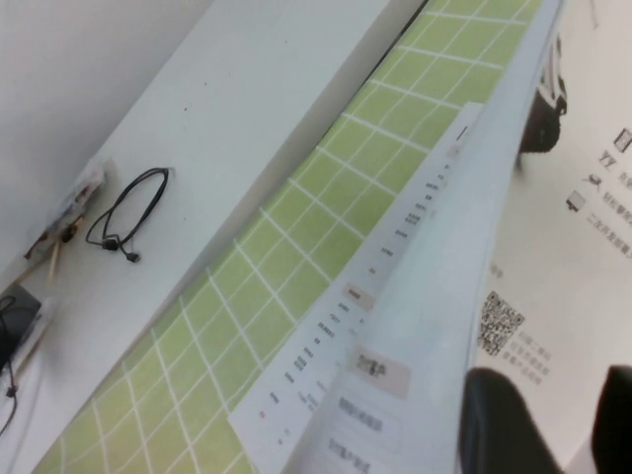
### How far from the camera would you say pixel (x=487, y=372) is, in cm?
11 centimetres

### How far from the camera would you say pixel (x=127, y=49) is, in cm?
104 centimetres

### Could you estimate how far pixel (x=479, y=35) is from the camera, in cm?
48 centimetres

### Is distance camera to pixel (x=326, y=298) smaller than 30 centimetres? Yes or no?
no

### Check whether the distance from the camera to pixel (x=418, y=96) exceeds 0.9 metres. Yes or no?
no

